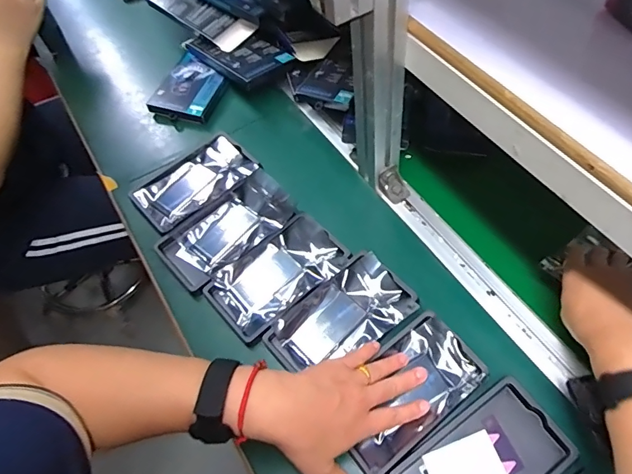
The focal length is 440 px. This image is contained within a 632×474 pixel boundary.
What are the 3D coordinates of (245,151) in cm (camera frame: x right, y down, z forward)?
(-9.8, -11.9, 63.3)

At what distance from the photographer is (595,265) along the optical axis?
45.8 centimetres

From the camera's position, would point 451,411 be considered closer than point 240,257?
Yes

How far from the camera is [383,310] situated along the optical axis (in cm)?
49.3

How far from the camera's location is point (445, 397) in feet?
1.448

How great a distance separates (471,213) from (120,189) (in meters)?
0.493

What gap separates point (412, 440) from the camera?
425mm

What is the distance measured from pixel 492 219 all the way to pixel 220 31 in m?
0.512

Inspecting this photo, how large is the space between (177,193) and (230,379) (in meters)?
0.319

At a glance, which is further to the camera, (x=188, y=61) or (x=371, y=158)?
(x=188, y=61)

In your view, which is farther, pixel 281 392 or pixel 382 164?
pixel 382 164

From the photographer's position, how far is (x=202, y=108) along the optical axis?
683 mm

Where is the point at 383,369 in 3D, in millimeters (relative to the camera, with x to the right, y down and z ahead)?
(69, 134, 445)

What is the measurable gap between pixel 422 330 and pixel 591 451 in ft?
0.626

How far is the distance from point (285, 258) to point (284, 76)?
0.310 metres

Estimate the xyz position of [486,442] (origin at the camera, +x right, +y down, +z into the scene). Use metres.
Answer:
(0.166, 0.200, 0.419)

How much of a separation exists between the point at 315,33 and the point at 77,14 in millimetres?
512

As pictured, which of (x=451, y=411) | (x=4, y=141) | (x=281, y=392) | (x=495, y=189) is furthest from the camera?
(x=4, y=141)

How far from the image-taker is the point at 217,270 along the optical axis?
541 mm

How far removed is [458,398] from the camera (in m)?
0.439

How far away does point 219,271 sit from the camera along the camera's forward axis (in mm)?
538

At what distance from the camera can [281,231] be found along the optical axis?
557 mm

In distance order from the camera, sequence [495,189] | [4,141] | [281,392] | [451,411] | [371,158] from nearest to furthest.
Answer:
[281,392], [451,411], [371,158], [495,189], [4,141]
